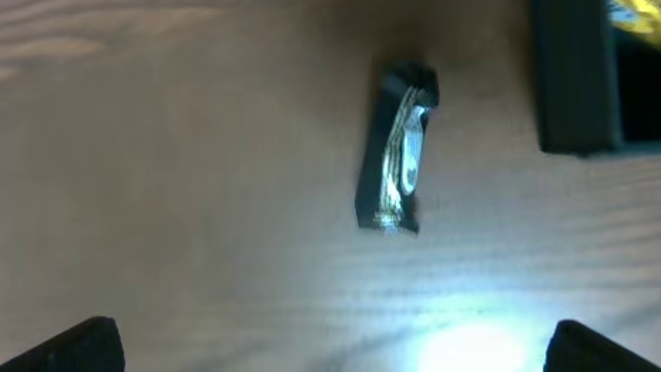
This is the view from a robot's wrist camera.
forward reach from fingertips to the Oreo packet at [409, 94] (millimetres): 130
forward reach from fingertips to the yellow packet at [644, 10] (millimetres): 102
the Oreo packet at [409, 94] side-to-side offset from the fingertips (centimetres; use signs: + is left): -3.6
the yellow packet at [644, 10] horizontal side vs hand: right
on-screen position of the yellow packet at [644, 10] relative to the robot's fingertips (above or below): above
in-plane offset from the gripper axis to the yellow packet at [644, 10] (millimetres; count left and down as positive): -112, -55
